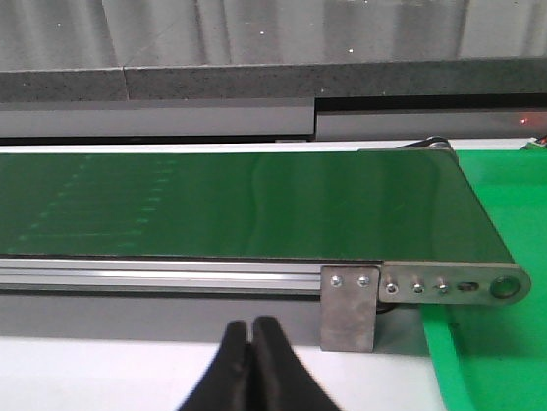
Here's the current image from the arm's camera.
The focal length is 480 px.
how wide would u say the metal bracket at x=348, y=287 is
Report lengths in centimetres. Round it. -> 3 centimetres.
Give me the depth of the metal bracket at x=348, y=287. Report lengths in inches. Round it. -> 11 inches.
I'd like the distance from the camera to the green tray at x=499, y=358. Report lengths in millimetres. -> 300 millimetres.
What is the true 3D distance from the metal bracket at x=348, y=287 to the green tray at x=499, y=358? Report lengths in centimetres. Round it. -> 11 centimetres.
